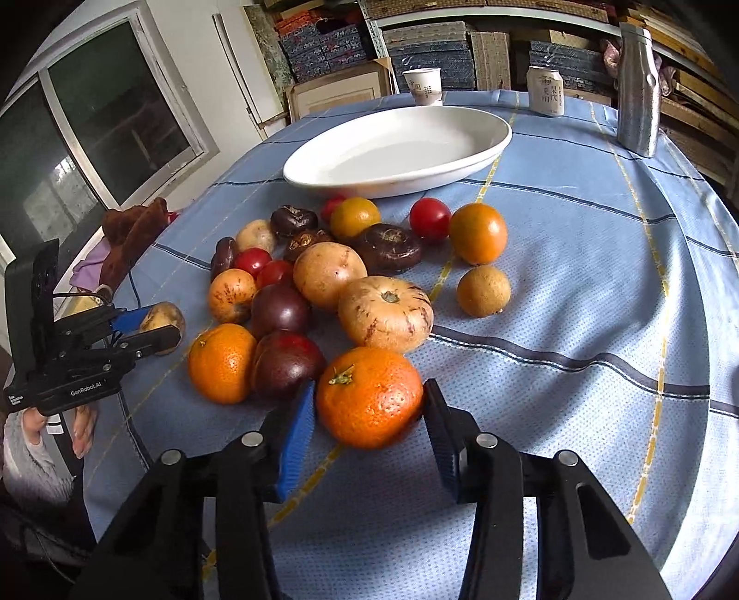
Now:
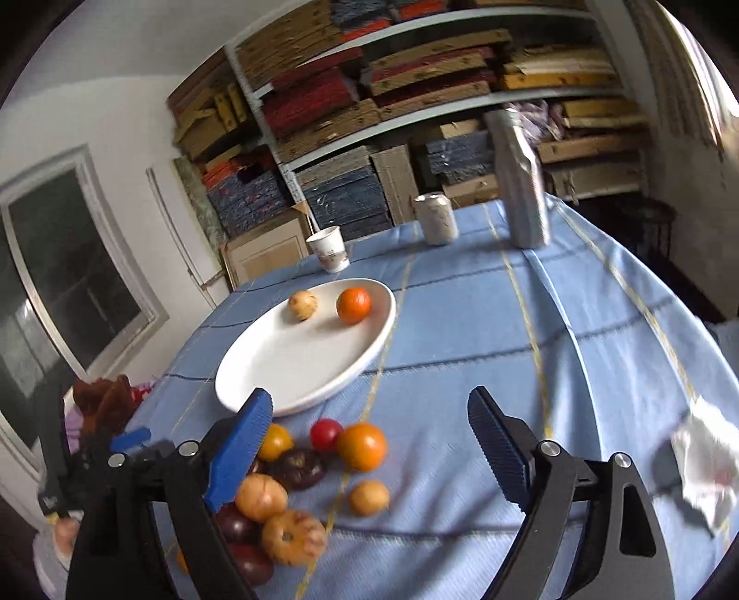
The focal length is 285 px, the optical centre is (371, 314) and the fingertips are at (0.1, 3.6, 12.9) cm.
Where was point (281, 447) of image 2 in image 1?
[368, 221]
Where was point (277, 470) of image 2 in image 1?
[361, 244]
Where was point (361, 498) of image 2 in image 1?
[475, 289]
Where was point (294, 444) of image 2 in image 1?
[384, 222]
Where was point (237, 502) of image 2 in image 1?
[297, 276]
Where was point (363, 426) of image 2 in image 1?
[485, 208]
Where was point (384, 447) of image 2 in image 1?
[506, 238]
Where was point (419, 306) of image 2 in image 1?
[526, 148]
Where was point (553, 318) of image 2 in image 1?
[660, 205]
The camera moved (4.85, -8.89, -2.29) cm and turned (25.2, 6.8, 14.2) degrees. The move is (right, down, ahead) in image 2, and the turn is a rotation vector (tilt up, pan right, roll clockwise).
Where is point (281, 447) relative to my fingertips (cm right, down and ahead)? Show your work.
Match in image 1: (368, 221)
Lens distortion: too large to triangulate
Depth by eye ~ 22.0 cm
Right of the camera ~ -7.8 cm
Down from the camera ~ 11.5 cm
Offset = (right, down, depth) - fingertips = (-7.8, 11.5, 22.0) - (0.1, 3.6, 12.9) = (-7.9, 7.9, 9.1) cm
Is that point where the fingertips would close? no
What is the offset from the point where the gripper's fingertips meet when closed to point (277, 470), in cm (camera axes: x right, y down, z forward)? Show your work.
Match in image 1: (361, 244)
Lens distortion: too large to triangulate
Depth by eye ~ 19.8 cm
Right of the camera ~ -7.6 cm
Down from the camera ~ 12.7 cm
Offset = (right, down, depth) - fingertips = (-7.6, 12.7, 19.8) - (0.1, 3.6, 12.9) = (-7.7, 9.1, 6.9) cm
Is that point where the fingertips would close? no
